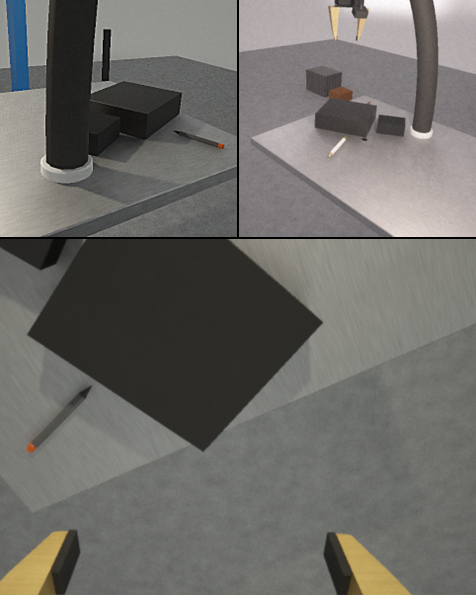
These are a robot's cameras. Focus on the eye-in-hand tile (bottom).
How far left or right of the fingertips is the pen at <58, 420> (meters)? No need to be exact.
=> 0.17 meters left
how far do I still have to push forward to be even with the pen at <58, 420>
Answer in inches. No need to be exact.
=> 13 inches
